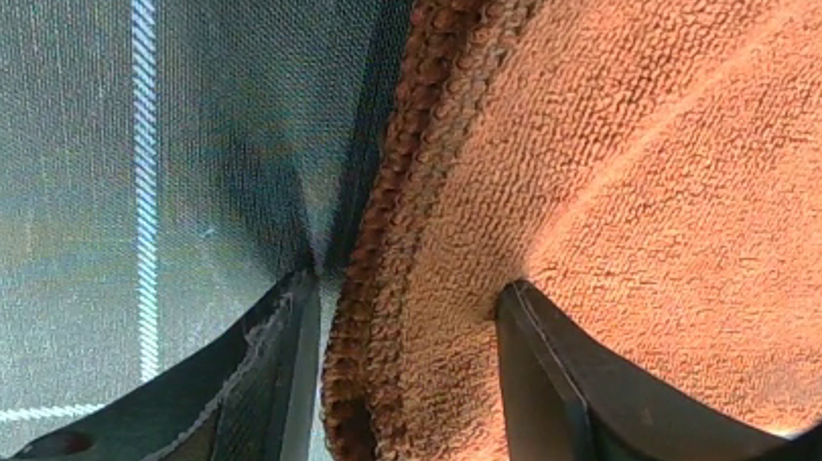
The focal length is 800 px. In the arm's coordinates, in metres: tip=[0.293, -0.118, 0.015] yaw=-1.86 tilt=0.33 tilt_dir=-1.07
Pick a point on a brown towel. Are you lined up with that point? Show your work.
Brown towel: pixel (735, 90)
Going straight down, the gripper lands at: (406, 294)
Offset right in the image ≈ 0.054 m
Offset up in the image ≈ 0.040 m
Image right, in the arm's axes = (cos(yaw), sin(yaw)) = (cos(-1.86), sin(-1.86)) = (-0.285, -0.958)
Image up, in the arm's axes = (-sin(yaw), cos(yaw)) = (0.958, -0.285)
Move = offset right * image right + offset up * image up = 0.054 * (-0.285, -0.958) + 0.040 * (0.958, -0.285) = (0.023, -0.063) m
Target = tip + move = (0.293, -0.118) + (0.023, -0.063) = (0.316, -0.181) m
Length of the move = sqrt(0.023^2 + (-0.063)^2) = 0.067 m
Lined up (within 0.02 m)? 0.067 >= 0.02, so no
